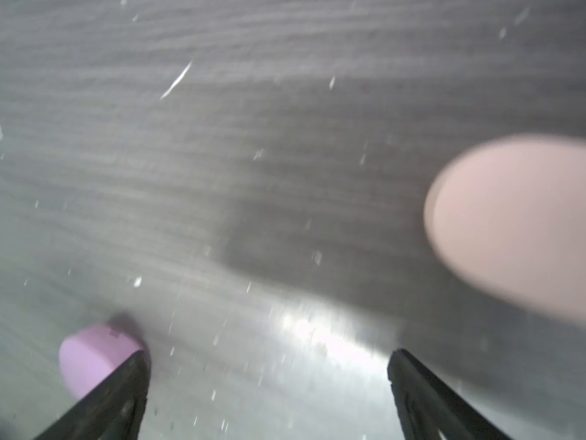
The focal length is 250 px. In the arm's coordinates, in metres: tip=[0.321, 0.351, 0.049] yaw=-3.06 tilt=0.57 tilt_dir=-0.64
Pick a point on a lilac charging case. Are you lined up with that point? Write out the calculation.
Lilac charging case: pixel (96, 349)
Going straight down, the gripper lands at: (298, 322)
Gap right in the image ≈ -0.123 m
Gap up in the image ≈ -0.031 m
Image right, in the arm's axes = (cos(yaw), sin(yaw)) = (cos(-3.06), sin(-3.06)) = (-0.997, -0.082)
Image up, in the arm's axes = (-sin(yaw), cos(yaw)) = (0.082, -0.997)
Move = gap right × image right + gap up × image up = -0.123 × (-0.997, -0.082) + (-0.031) × (0.082, -0.997) = (0.120, 0.041) m
New position = tip + move = (0.321, 0.351) + (0.120, 0.041) = (0.441, 0.392) m
Length of the move = √(0.120² + 0.041²) = 0.127 m
Lined up (within 0.02 m)? 0.127 ≥ 0.02, so no
